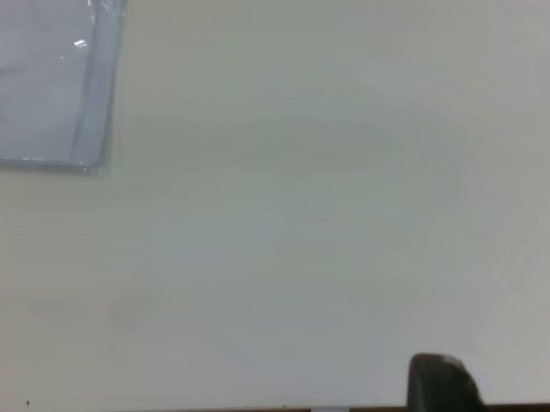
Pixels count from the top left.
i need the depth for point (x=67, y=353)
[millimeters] 432
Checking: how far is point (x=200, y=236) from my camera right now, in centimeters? 45.9
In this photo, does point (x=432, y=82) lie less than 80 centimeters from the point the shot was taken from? yes
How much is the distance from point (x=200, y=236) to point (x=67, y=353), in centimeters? 10.3
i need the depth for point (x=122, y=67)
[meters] 0.486
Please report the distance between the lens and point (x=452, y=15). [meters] 0.518
